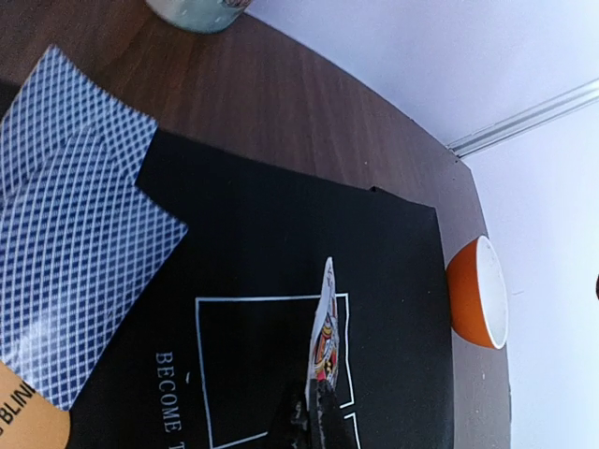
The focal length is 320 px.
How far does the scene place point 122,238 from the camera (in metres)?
0.10

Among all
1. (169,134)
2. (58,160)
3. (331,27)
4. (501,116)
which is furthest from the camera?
(501,116)

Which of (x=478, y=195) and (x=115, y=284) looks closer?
(x=115, y=284)

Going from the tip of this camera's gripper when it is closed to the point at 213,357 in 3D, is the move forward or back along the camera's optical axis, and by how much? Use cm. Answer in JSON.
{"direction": "forward", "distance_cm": 3.4}

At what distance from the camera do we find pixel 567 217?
1.451 feet

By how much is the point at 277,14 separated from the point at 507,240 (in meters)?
0.54

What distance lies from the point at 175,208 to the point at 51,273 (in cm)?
6.4

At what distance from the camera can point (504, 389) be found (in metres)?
0.42

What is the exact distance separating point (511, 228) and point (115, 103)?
62.9 cm

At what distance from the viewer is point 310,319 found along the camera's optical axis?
16.9 centimetres

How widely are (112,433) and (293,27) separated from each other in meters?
0.36

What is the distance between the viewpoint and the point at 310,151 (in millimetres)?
221

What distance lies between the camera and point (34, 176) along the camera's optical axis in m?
0.08

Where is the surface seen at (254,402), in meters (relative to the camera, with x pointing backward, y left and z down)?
(-0.132, 0.023, 0.085)

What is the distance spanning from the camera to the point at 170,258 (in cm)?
12.7

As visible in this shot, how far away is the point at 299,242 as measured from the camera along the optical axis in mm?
179

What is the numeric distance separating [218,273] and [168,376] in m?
0.05

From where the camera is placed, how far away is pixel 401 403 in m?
0.20

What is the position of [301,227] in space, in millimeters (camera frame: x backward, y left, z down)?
(-183, 1, 3)

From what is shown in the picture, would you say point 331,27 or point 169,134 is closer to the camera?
point 169,134

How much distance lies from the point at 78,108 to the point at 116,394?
11.0 centimetres

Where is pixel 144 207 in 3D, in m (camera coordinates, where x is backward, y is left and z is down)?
(-0.114, 0.062, -0.006)

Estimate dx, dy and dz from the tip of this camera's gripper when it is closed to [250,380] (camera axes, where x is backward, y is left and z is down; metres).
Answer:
(-0.042, 0.027, 0.019)

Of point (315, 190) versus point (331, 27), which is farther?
point (331, 27)

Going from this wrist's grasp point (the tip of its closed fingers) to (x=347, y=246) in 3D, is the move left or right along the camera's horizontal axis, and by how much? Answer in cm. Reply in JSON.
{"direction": "right", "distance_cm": 2.7}

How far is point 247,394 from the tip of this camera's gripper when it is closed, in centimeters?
5.4

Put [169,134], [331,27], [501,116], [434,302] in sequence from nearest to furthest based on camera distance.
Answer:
[169,134] → [434,302] → [331,27] → [501,116]
